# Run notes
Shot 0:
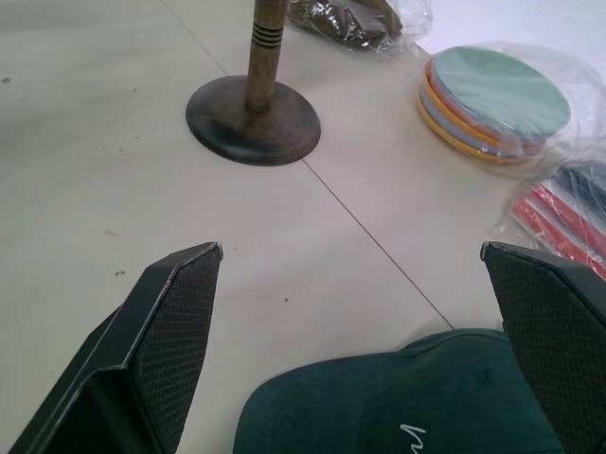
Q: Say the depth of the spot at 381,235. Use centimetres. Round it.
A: 40 centimeters
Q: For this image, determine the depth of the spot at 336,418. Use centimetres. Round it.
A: 26 centimeters
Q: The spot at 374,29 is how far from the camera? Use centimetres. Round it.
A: 59 centimeters
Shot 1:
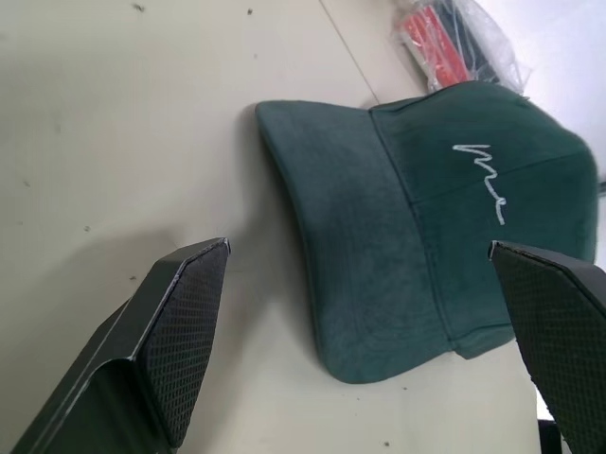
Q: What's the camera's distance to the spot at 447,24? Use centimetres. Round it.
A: 44 centimeters
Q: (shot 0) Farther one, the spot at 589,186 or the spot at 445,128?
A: the spot at 445,128
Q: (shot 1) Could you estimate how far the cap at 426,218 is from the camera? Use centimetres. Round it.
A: 19 centimeters
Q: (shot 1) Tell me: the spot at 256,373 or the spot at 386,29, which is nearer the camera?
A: the spot at 256,373
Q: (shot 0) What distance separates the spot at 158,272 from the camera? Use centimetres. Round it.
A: 7 centimeters
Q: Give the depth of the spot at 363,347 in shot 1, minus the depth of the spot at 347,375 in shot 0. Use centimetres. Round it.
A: -11 centimeters
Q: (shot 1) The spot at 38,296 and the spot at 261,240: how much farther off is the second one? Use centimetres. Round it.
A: 7 centimeters
